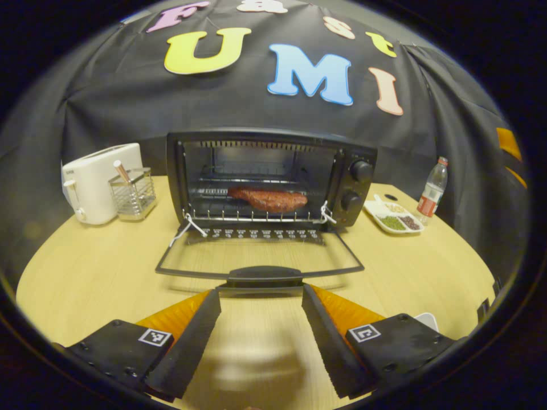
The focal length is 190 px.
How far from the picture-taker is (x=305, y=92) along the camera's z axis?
1.909 feet

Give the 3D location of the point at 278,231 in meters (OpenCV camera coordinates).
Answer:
(0.011, 0.060, 0.359)

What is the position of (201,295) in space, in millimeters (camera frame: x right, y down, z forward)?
(-56, 84, 122)

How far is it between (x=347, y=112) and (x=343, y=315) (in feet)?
2.619

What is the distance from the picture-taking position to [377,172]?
743 millimetres

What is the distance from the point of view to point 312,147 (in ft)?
0.906

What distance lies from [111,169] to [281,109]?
1.982 feet

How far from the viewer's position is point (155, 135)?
54.2cm

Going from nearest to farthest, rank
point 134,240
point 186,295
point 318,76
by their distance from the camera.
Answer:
point 186,295
point 134,240
point 318,76

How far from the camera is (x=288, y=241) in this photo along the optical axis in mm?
342

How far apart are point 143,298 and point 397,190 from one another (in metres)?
0.941

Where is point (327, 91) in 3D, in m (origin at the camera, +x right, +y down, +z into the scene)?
(0.235, -0.525, 0.587)

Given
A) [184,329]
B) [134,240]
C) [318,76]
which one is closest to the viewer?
[184,329]

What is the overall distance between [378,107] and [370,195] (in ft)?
1.604

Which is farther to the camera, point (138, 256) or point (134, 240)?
point (134, 240)

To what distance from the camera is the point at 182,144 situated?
0.248m

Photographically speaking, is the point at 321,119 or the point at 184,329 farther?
the point at 321,119

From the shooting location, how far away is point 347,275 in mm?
268

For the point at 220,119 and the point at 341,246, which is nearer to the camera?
the point at 341,246

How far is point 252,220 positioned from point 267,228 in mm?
37

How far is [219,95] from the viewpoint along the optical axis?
20.90 inches

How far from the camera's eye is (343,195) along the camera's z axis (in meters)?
0.328

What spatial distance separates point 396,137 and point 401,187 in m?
0.293
